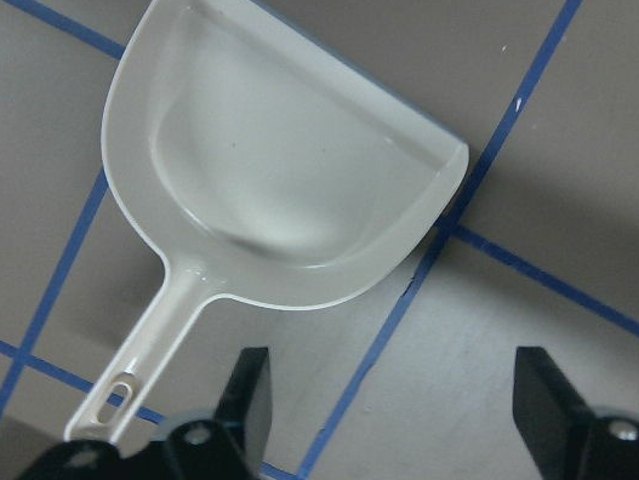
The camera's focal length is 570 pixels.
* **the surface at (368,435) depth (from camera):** 45.5 cm
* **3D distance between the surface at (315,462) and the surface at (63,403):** 20.3 cm
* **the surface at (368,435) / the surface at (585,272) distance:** 21.2 cm
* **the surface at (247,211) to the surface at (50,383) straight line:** 20.8 cm
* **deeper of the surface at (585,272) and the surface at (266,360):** the surface at (585,272)
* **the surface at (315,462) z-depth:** 46.1 cm
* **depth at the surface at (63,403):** 45.7 cm
